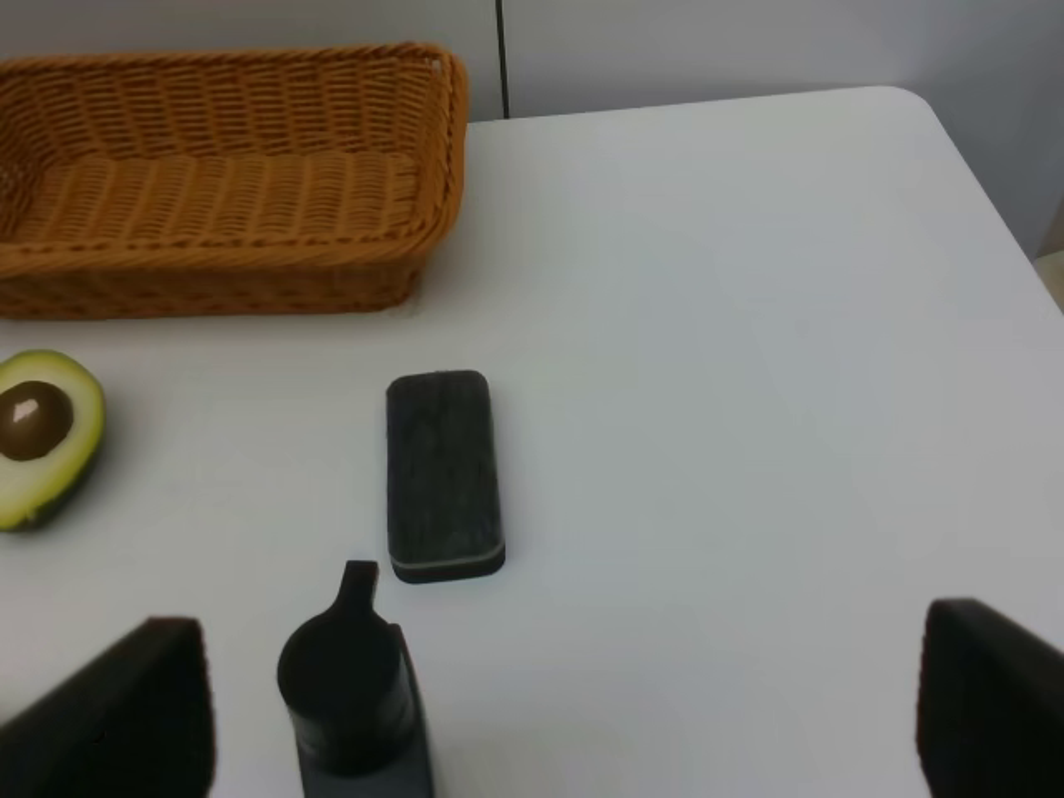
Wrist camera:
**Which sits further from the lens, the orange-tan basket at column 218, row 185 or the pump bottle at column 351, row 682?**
The orange-tan basket.

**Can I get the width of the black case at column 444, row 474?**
4.8 cm.

